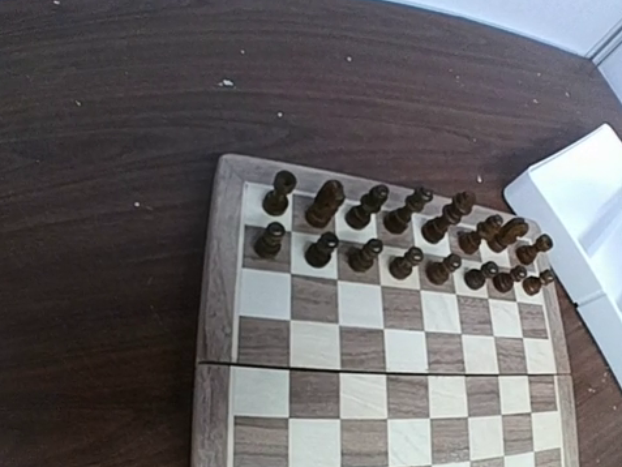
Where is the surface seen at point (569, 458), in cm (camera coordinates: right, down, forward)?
(20.1, 16.9, 26.7)

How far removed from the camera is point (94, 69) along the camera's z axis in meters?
0.330

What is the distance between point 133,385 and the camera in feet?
0.761

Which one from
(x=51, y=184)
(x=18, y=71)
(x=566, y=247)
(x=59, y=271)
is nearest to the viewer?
(x=59, y=271)

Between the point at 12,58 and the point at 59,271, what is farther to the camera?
the point at 12,58

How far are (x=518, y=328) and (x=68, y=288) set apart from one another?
320 mm

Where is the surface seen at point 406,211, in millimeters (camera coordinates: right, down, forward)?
(65, -15, 298)

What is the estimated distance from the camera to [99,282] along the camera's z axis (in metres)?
0.254

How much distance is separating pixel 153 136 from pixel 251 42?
151mm

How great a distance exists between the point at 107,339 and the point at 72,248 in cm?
6.6

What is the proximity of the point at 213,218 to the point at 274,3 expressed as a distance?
0.300 m

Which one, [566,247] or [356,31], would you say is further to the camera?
[356,31]

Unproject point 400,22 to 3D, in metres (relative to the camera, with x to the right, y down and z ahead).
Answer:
(0.111, -0.266, 0.503)

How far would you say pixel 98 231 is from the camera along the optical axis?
269mm

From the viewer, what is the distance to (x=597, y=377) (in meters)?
0.345

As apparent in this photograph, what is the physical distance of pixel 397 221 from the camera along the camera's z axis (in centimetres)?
30.1

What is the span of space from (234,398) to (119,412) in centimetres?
7.1

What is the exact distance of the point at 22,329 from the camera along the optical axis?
22.4cm

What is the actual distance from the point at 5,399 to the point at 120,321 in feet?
0.290

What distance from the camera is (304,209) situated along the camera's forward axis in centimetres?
29.5

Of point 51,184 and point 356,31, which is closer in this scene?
point 51,184

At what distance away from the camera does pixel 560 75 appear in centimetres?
61.0

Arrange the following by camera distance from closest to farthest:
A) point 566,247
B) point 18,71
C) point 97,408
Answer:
point 97,408 < point 18,71 < point 566,247
